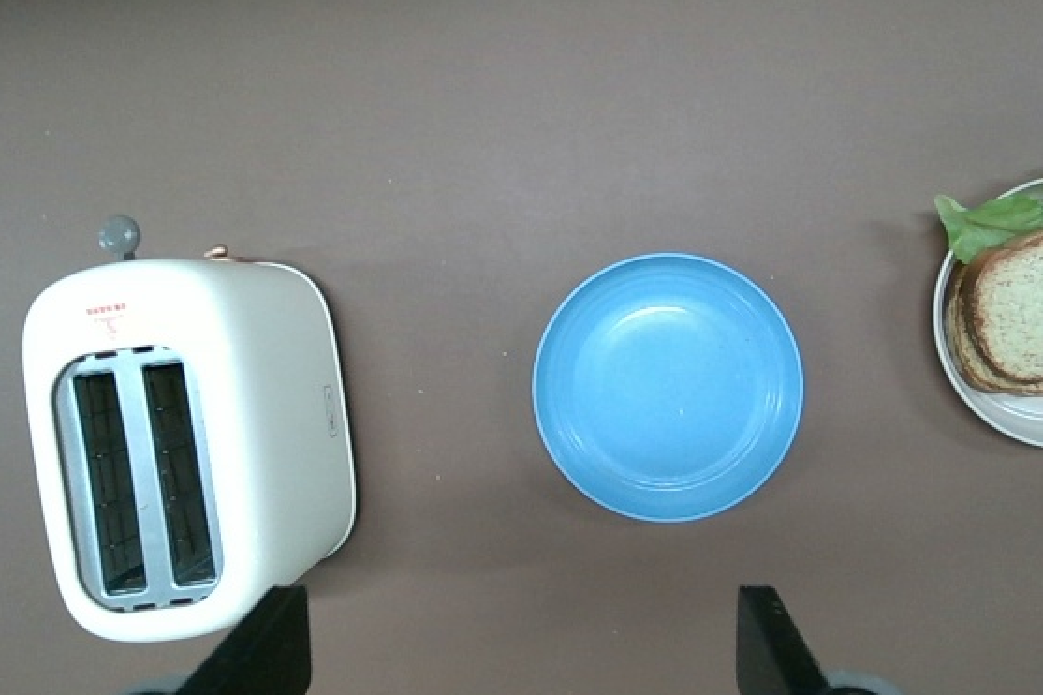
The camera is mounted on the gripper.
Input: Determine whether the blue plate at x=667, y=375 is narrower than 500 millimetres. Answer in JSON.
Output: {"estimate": true}
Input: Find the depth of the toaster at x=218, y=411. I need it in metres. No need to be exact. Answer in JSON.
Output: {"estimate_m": 0.41}
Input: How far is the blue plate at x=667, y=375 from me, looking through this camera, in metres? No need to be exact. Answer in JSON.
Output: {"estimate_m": 0.55}
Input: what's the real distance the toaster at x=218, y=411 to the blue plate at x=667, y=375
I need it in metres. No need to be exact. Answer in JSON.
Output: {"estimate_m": 0.31}
